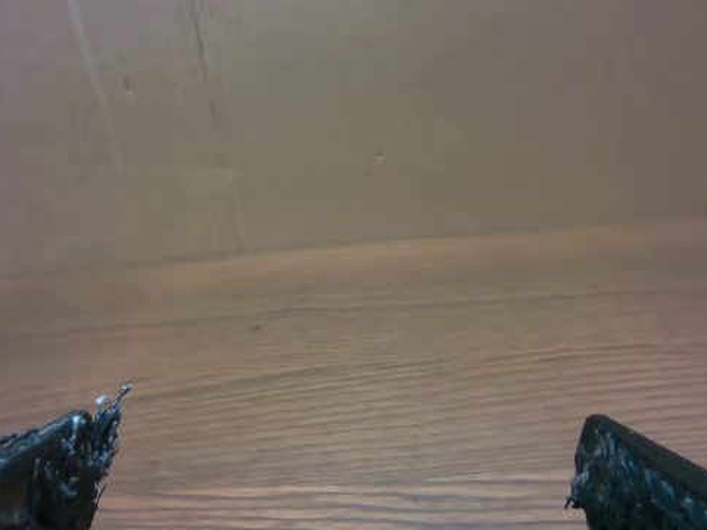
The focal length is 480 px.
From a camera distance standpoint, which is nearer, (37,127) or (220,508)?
(220,508)

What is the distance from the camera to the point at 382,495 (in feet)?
0.951

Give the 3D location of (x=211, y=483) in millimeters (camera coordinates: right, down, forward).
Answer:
(-93, 143, 309)

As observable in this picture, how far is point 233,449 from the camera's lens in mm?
335

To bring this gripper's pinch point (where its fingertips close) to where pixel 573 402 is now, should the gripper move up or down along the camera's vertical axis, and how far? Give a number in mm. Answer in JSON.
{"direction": "down", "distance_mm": 63}

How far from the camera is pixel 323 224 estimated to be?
62.6 centimetres

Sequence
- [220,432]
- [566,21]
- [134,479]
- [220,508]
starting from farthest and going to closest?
[566,21] → [220,432] → [134,479] → [220,508]

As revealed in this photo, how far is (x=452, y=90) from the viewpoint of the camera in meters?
0.554

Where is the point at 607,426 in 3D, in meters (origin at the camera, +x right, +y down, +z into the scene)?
(0.046, 0.029, 0.087)

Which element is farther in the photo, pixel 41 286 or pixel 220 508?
pixel 41 286

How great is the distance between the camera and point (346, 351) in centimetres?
42.4

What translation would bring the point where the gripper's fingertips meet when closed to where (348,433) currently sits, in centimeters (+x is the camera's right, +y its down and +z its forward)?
(-0.2, 8.4, 24.1)

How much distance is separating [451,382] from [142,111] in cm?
47.6

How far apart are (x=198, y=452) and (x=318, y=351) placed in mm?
134

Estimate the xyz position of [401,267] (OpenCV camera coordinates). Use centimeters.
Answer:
(5.6, 0.2, 55.9)

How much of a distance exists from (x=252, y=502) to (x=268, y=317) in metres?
0.220

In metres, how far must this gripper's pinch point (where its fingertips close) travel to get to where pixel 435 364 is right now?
0.311

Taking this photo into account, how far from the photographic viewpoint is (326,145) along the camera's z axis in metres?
0.584

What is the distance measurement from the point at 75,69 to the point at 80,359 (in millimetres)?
343

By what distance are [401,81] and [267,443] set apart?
1.368ft

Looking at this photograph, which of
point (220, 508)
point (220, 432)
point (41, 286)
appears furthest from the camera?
point (41, 286)

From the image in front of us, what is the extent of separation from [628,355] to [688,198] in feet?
1.115

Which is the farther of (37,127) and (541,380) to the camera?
(37,127)

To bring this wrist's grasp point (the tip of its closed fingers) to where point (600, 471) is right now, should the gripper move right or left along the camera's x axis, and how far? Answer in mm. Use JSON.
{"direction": "right", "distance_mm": 47}

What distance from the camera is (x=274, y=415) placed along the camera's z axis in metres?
0.361

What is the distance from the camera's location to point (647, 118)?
563 mm

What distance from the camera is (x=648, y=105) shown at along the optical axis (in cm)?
55.7
